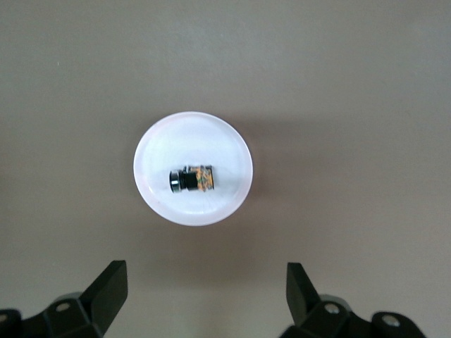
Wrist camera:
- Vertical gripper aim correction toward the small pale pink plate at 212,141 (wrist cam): Up.
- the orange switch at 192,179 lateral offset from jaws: Left 0.040 m.
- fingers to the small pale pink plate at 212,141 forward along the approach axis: 0.274 m.
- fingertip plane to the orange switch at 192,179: 0.256 m.
